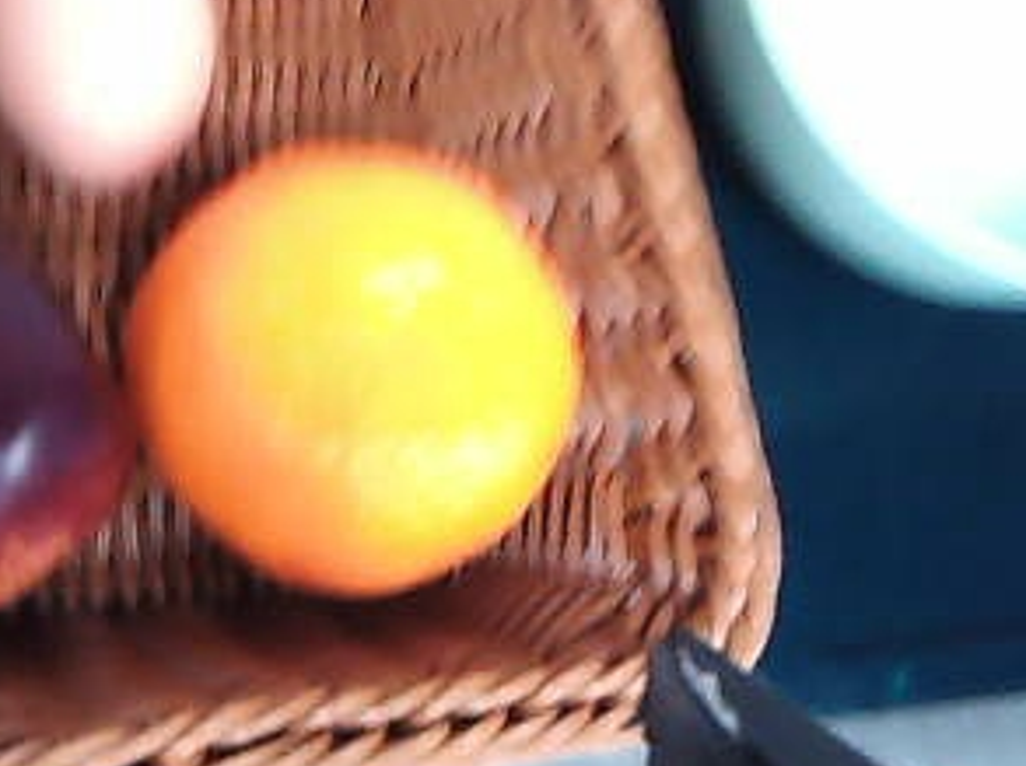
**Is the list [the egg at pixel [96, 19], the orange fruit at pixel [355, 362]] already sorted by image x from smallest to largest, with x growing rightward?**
yes

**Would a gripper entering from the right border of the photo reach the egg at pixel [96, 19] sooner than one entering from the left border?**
no

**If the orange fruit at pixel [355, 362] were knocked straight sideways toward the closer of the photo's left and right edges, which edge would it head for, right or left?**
left

